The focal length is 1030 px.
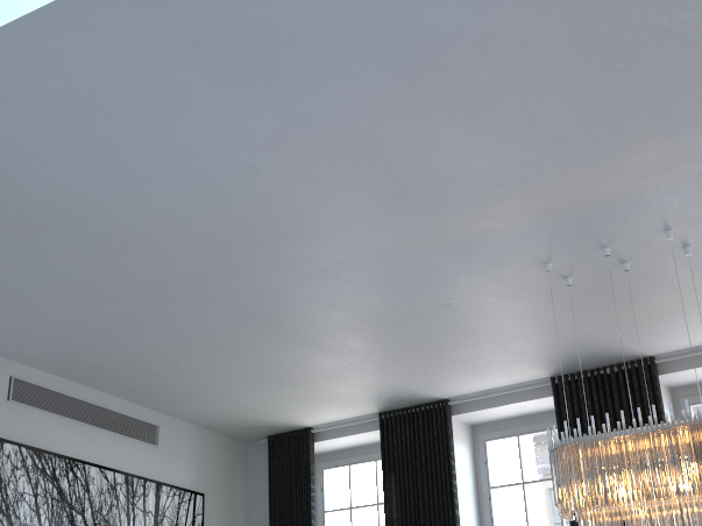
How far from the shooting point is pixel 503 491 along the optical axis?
782 centimetres

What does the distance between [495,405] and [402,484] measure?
917 millimetres

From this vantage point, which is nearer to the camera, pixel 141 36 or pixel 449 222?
pixel 141 36

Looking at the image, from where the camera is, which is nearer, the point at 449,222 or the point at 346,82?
the point at 346,82

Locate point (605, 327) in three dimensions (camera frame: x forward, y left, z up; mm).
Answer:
(6468, -1541, -388)

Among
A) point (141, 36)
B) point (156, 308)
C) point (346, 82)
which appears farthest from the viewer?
point (156, 308)

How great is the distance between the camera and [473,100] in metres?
4.03

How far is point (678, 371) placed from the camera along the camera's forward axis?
275 inches

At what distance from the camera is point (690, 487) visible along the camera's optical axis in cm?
501

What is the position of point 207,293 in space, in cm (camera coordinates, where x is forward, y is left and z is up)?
(577, 81, -17)

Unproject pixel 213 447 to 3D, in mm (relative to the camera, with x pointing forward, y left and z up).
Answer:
(8511, 1134, -1518)

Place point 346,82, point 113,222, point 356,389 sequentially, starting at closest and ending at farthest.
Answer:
1. point 346,82
2. point 113,222
3. point 356,389

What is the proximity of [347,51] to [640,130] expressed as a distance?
1.35 m

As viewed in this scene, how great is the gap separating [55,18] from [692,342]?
479 centimetres

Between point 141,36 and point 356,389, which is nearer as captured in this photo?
point 141,36

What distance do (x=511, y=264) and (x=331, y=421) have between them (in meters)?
3.26

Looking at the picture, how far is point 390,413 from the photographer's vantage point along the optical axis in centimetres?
807

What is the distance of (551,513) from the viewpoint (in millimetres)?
7564

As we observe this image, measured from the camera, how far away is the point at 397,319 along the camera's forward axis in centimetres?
624

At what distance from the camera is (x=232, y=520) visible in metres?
8.52

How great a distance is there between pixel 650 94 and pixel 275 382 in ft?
13.1

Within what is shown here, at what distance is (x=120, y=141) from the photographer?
4.20m

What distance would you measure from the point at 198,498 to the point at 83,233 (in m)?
3.72
